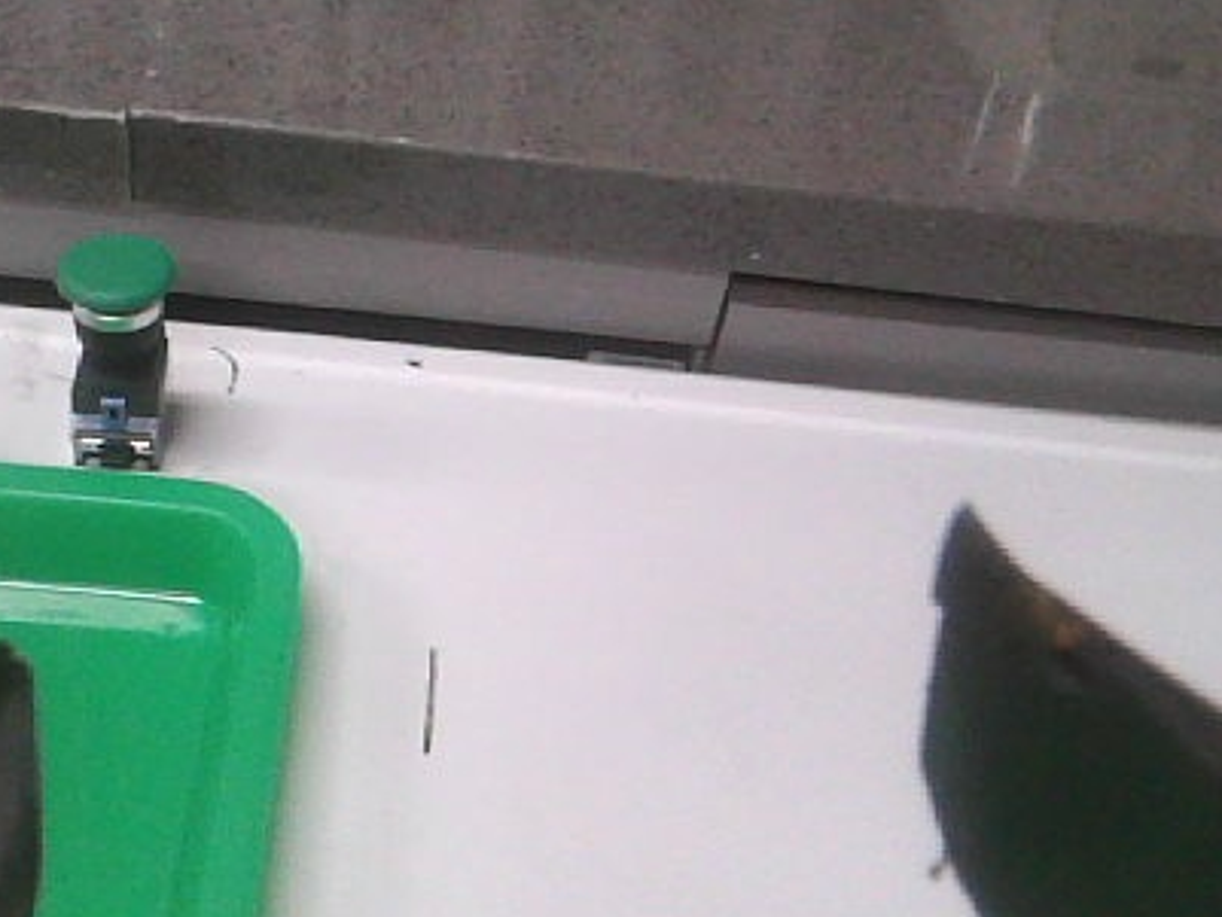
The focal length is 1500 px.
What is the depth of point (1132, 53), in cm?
64.7
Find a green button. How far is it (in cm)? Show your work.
Pixel: (105, 275)
Edges: (59, 275), (175, 275)
Size in the image = 175 - 59 = 116 px
Physical size ~ 3.6 cm
Depth = focal length * physical size / size in the image = 1500 * 3.6 / 116 = 46.6 cm
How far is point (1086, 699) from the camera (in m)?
0.091
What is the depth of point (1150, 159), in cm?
57.0
